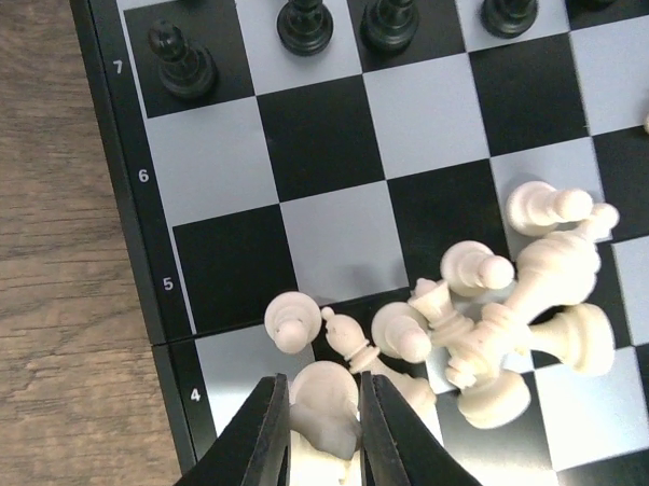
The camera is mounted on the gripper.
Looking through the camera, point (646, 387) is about 5.0 inches away.
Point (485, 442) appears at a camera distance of 4.9 inches.
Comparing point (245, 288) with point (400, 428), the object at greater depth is point (245, 288).
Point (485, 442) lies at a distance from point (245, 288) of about 3.4 inches.
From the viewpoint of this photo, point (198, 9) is 4.8 inches away.
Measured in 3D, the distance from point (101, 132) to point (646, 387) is 7.1 inches.
